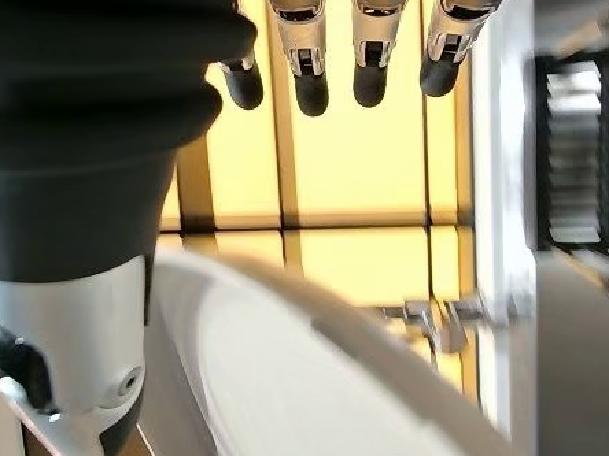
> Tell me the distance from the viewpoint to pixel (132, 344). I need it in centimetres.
Pixel (132, 344) sits about 9.1 centimetres away.
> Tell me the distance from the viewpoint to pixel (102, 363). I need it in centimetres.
Pixel (102, 363) sits about 8.7 centimetres away.
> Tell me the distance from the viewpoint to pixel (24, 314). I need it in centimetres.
Pixel (24, 314) sits about 7.5 centimetres away.
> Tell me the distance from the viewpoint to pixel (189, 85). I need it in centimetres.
Pixel (189, 85) sits about 6.6 centimetres away.
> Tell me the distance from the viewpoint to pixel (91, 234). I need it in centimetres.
Pixel (91, 234) sits about 6.9 centimetres away.
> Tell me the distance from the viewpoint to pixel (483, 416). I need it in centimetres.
Pixel (483, 416) sits about 12.3 centimetres away.
